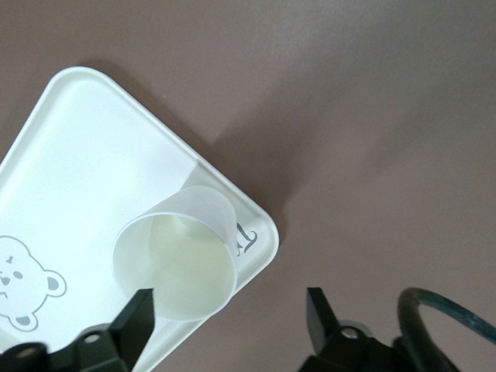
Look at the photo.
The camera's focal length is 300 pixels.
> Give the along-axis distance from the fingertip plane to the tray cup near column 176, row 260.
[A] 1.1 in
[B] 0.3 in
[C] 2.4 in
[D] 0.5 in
[C] 2.4 in
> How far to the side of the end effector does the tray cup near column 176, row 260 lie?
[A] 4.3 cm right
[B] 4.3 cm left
[B] 4.3 cm left
